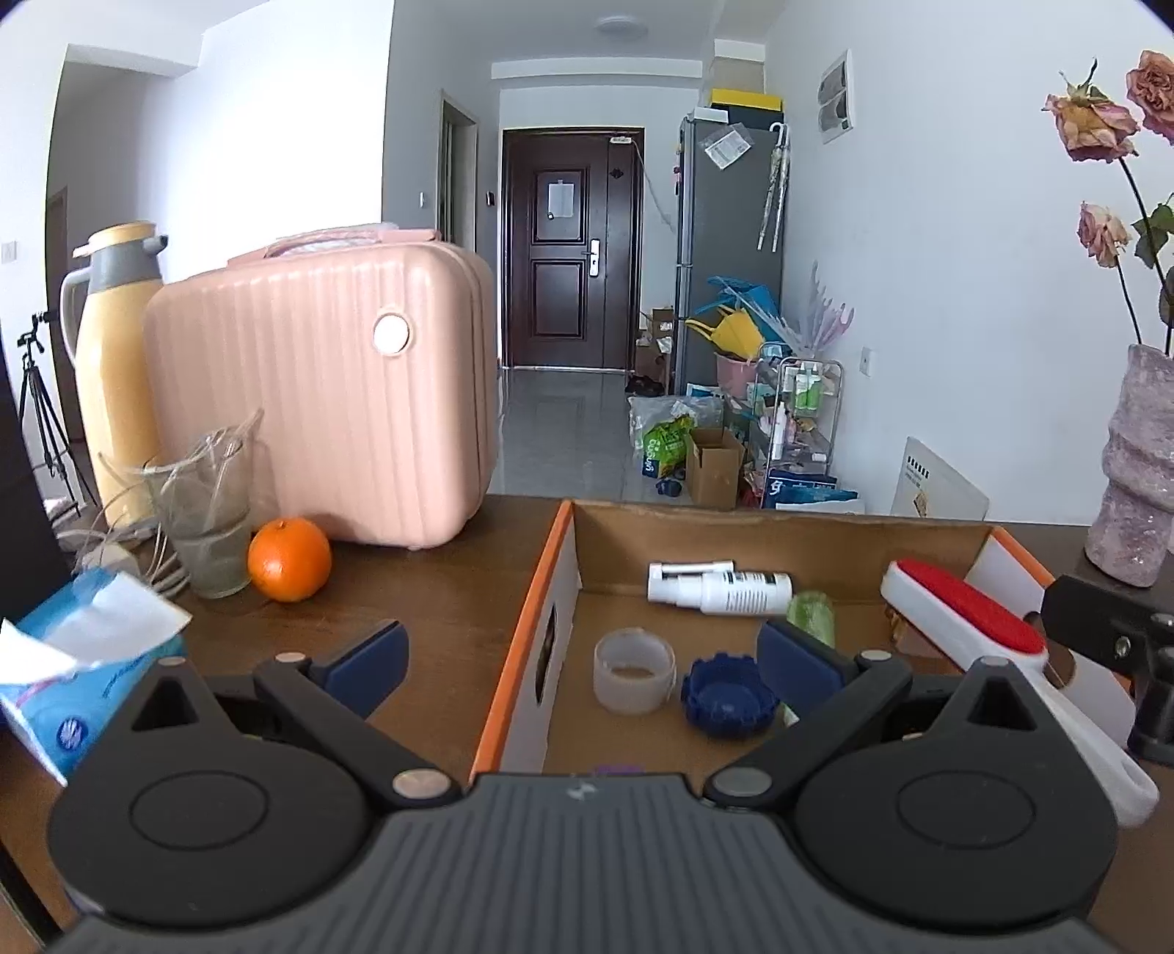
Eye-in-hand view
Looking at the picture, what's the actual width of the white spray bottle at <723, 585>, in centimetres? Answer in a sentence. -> The white spray bottle at <723, 585> is approximately 3.6 cm in width.
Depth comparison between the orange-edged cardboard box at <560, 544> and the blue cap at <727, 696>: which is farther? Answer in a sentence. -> In this photo, of the orange-edged cardboard box at <560, 544> and the blue cap at <727, 696>, the more distant one is the orange-edged cardboard box.
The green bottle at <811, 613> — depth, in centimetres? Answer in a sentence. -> The green bottle at <811, 613> has a depth from the camera of 31.0 cm.
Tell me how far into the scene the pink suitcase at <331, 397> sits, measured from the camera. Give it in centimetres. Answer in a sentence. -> In camera coordinates, the pink suitcase at <331, 397> has a depth of 36.3 cm.
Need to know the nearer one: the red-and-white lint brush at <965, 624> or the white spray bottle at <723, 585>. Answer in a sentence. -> Between the red-and-white lint brush at <965, 624> and the white spray bottle at <723, 585>, the lens is nearest to the red-and-white lint brush.
